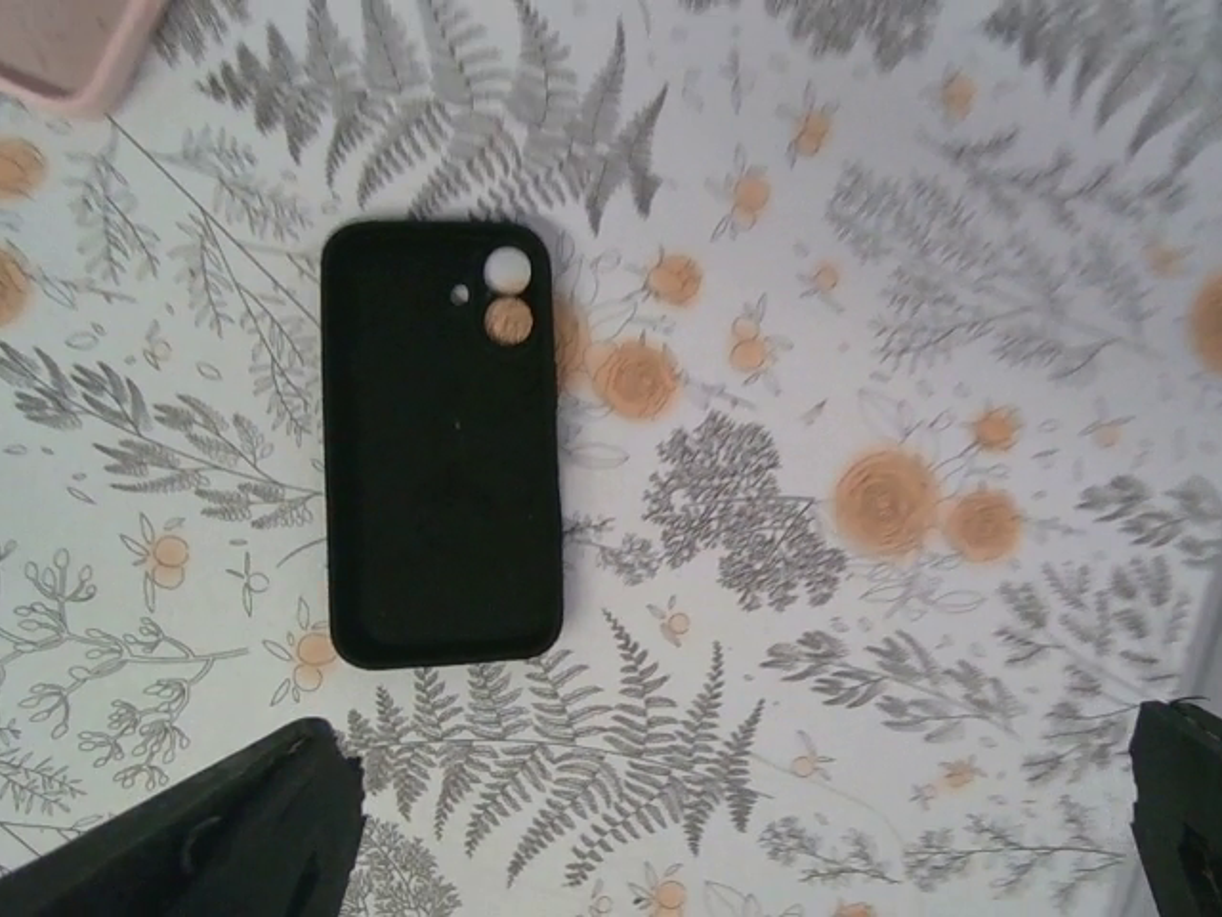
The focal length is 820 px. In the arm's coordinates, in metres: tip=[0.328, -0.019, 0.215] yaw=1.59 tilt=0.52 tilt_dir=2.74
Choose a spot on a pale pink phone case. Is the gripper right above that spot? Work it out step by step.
Pale pink phone case: pixel (52, 48)
Spot straight below the gripper: (627, 577)
Gap right in the picture ≈ -0.185 m
Gap up in the picture ≈ 0.177 m
Picture right, in the arm's axes = (cos(yaw), sin(yaw)) = (cos(1.59), sin(1.59)) = (-0.019, 1.000)
Picture up, in the arm's axes = (-sin(yaw), cos(yaw)) = (-1.000, -0.019)
Move = gap right * picture right + gap up * picture up = -0.185 * (-0.019, 1.000) + 0.177 * (-1.000, -0.019) = (-0.173, -0.188) m
Target = tip + move = (0.328, -0.019) + (-0.173, -0.188) = (0.155, -0.207) m
Distance to move = sqrt((-0.173)^2 + (-0.188)^2) = 0.255 m
Lined up (within 0.02 m)? 0.255 >= 0.02, so no
